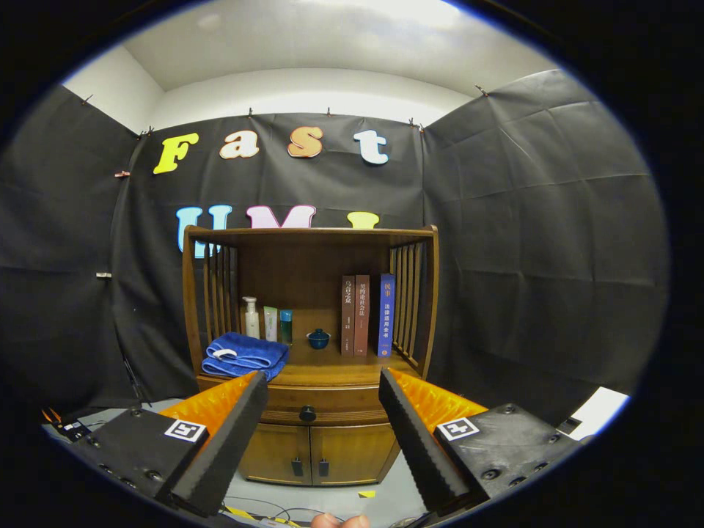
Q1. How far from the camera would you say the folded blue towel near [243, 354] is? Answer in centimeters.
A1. 48.3 cm

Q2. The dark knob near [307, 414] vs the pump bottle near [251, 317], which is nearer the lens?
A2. the dark knob

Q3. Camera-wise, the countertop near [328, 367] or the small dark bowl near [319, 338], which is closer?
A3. the countertop

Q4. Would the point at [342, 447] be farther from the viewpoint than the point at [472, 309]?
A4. no

